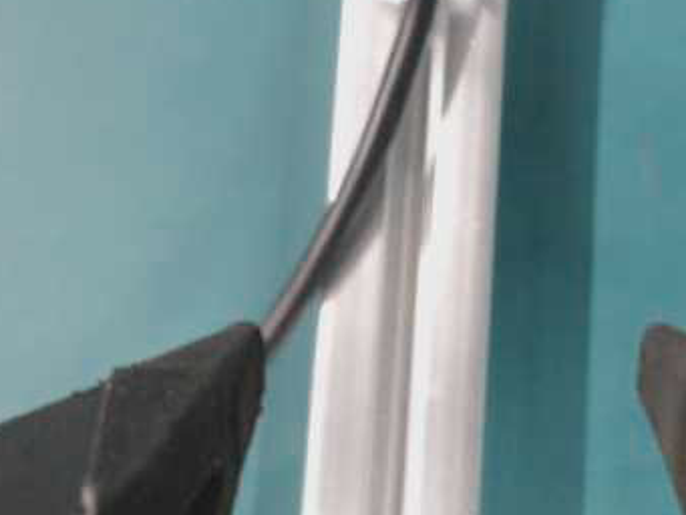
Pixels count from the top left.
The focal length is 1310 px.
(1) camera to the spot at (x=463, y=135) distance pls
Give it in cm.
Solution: 23.1cm
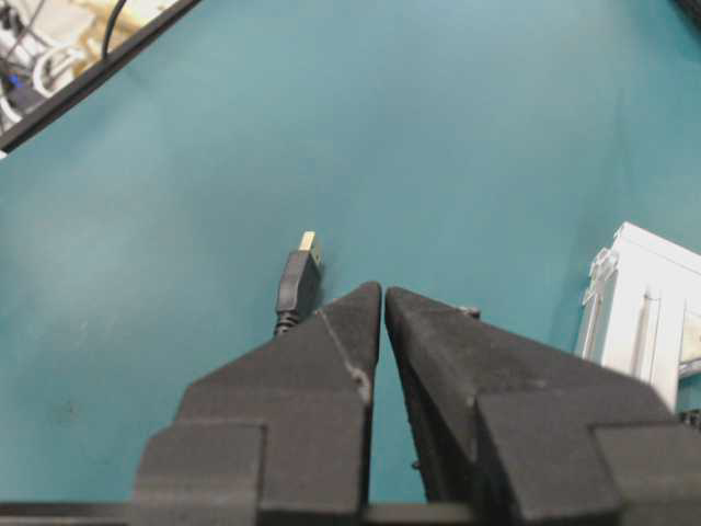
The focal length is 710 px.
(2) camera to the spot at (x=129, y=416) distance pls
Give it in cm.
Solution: 23.2cm
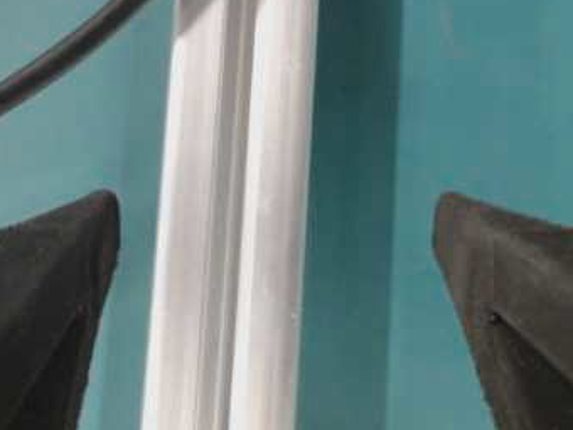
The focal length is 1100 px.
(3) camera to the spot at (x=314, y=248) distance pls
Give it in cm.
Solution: 24.4cm
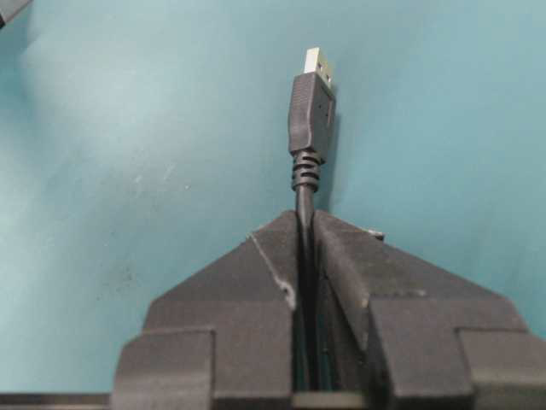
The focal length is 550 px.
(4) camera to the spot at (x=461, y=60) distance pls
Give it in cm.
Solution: 17.1cm
